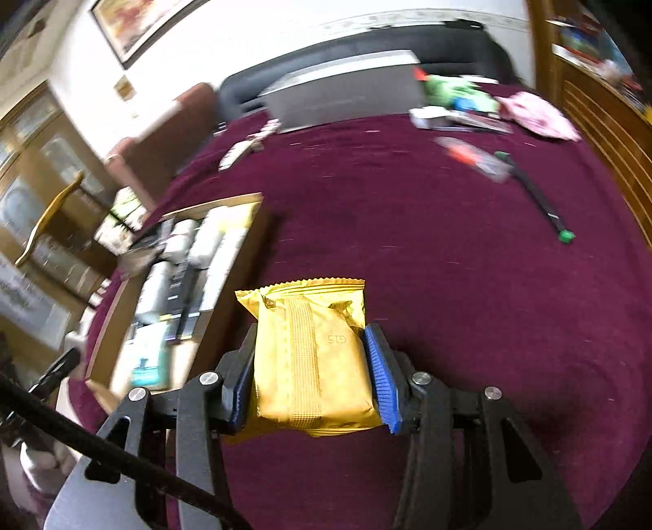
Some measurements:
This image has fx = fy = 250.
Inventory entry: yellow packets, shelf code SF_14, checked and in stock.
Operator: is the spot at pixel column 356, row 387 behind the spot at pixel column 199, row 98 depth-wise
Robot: no
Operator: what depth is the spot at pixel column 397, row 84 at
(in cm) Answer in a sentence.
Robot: Relative to the camera, the spot at pixel column 397, row 84 sits at a depth of 31.0 cm.
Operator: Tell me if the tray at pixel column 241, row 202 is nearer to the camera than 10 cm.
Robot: no
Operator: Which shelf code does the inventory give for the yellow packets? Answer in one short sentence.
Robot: The shelf code is SF_14.
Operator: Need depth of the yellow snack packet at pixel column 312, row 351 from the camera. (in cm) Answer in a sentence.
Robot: The yellow snack packet at pixel column 312, row 351 sits 9.3 cm from the camera.
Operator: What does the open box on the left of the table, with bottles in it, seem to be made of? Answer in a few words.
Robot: Brown cardboard.
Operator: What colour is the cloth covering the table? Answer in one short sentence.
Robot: The cloth is dark purple.
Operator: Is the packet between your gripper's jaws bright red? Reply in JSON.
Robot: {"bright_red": false, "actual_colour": "yellow"}
